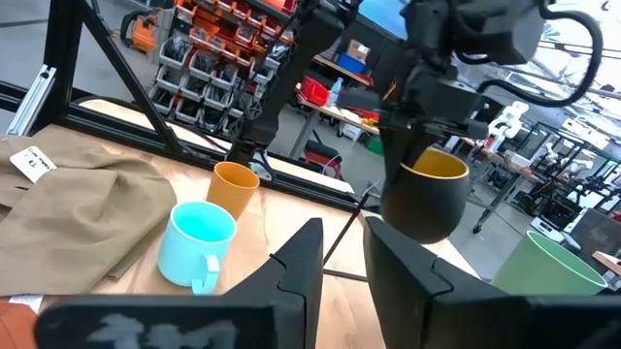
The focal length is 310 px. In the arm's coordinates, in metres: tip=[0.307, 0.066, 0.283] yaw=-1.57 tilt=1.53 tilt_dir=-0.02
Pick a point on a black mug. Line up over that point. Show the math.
Black mug: pixel (425, 198)
Spot straight below the gripper: below the picture
Error right in the picture ≈ 0.158 m
Error up in the picture ≈ 0.237 m
Picture right, in the arm's axes = (cos(yaw), sin(yaw)) = (cos(-1.57), sin(-1.57)) = (0.001, -1.000)
Picture up, in the arm's axes = (-sin(yaw), cos(yaw)) = (1.000, 0.001)
Move = error right × picture right + error up × picture up = 0.158 × (0.001, -1.000) + 0.237 × (1.000, 0.001) = (0.237, -0.158) m
New position = tip + move = (0.307, 0.066) + (0.237, -0.158) = (0.544, -0.092) m
Length of the move = √(0.237² + (-0.158)²) = 0.285 m
Already lined up (within 0.02 m)? 0.285 ≥ 0.02, so no
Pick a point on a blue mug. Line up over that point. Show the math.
Blue mug: pixel (197, 241)
Spot straight below the gripper: below the picture
Error right in the picture ≈ -0.070 m
Error up in the picture ≈ 0.216 m
Picture right, in the arm's axes = (cos(yaw), sin(yaw)) = (cos(-1.57), sin(-1.57)) = (0.001, -1.000)
Picture up, in the arm's axes = (-sin(yaw), cos(yaw)) = (1.000, 0.001)
Move = error right × picture right + error up × picture up = -0.070 × (0.001, -1.000) + 0.216 × (1.000, 0.001) = (0.216, 0.070) m
New position = tip + move = (0.307, 0.066) + (0.216, 0.070) = (0.523, 0.136) m
Length of the move = √(0.216² + 0.070²) = 0.227 m
Already lined up (within 0.02 m)? 0.227 ≥ 0.02, so no
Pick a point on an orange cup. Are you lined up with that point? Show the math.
Orange cup: pixel (235, 189)
Spot straight below the gripper: below the picture
Error right in the picture ≈ -0.059 m
Error up in the picture ≈ 0.357 m
Picture right, in the arm's axes = (cos(yaw), sin(yaw)) = (cos(-1.57), sin(-1.57)) = (0.001, -1.000)
Picture up, in the arm's axes = (-sin(yaw), cos(yaw)) = (1.000, 0.001)
Move = error right × picture right + error up × picture up = -0.059 × (0.001, -1.000) + 0.357 × (1.000, 0.001) = (0.357, 0.059) m
New position = tip + move = (0.307, 0.066) + (0.357, 0.059) = (0.664, 0.125) m
Length of the move = √(0.357² + 0.059²) = 0.362 m
Lined up (within 0.02 m)? 0.362 ≥ 0.02, so no
